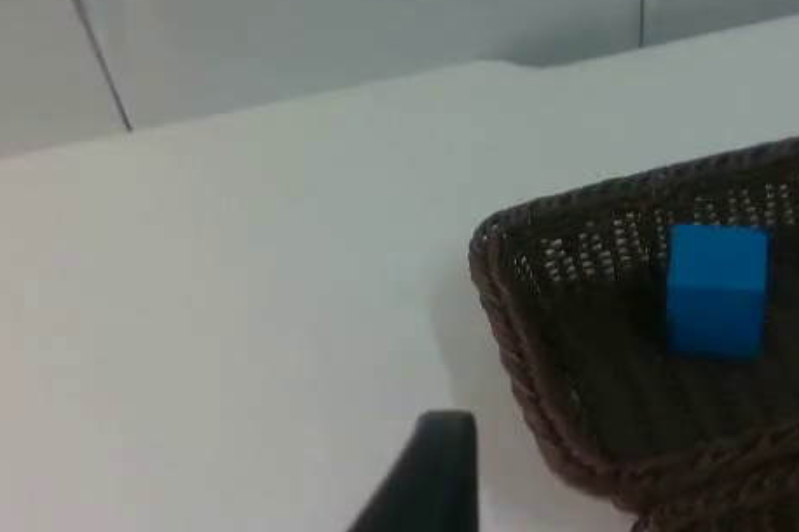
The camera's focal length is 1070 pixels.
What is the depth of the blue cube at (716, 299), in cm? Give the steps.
Real span ≈ 6.8 cm
Opposite edges: (713, 354), (720, 227)
Span in the image = √((720 − 713)² + (354 − 227)²) = 127 px
Distance = focal length × real span ÷ span in the image = 1070 × 6.8 ÷ 127 = 57.3 cm
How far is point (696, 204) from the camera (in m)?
0.614
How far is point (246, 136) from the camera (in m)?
0.770
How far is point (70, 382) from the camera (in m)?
0.612
